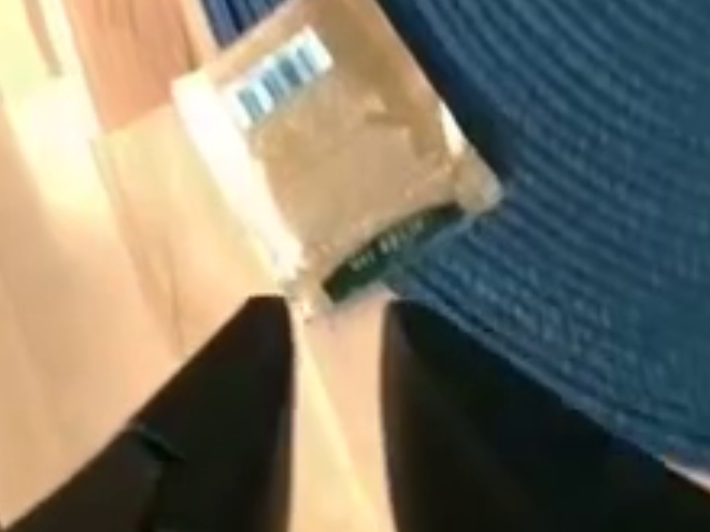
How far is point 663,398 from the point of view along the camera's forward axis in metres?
0.262

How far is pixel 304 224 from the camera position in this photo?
0.934 ft

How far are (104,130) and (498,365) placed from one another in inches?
9.10

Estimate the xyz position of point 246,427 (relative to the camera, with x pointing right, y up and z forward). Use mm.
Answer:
(-8, -12, 77)

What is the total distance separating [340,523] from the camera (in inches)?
11.56

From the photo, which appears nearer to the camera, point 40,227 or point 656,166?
point 656,166

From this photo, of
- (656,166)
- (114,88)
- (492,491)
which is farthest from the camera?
(114,88)

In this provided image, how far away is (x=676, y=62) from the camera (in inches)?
9.83

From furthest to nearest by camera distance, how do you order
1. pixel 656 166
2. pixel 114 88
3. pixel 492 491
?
pixel 114 88
pixel 656 166
pixel 492 491

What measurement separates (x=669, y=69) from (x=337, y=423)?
0.412 feet

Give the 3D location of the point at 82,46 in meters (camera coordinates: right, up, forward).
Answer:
(-0.081, 0.065, 0.299)

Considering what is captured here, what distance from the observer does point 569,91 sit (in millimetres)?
258

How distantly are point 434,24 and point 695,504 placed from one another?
211 mm

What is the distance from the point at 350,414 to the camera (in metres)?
0.288

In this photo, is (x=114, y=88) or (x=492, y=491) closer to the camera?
(x=492, y=491)

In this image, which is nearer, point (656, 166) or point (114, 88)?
point (656, 166)

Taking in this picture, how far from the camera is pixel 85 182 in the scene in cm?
30.5

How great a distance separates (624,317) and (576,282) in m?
0.014

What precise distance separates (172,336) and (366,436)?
6.3 centimetres

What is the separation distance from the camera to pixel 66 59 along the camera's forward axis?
0.302 meters

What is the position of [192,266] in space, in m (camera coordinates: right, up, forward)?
(-0.047, 0.000, 0.297)

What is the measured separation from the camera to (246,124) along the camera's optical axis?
28.6cm

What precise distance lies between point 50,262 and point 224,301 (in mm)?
59
